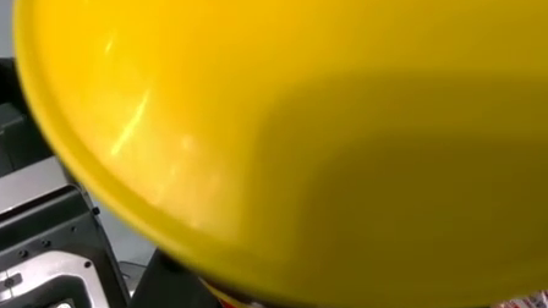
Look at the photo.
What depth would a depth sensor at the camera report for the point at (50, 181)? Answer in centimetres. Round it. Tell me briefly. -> The depth of the point at (50, 181) is 46 cm.
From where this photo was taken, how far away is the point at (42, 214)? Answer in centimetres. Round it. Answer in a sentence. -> The range from the camera to the point at (42, 214) is 45 cm.
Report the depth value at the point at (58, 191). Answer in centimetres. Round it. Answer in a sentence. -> The z-distance from the camera to the point at (58, 191) is 46 cm.
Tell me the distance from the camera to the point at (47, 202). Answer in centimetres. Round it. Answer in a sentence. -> The range from the camera to the point at (47, 202) is 45 cm.
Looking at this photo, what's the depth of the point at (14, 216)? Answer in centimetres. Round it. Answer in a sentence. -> The distance between the camera and the point at (14, 216) comes out to 44 cm.
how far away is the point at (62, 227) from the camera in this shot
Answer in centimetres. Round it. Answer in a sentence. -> The z-distance from the camera to the point at (62, 227) is 46 cm.
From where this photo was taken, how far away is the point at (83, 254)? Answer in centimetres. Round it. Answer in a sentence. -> The range from the camera to the point at (83, 254) is 45 cm.
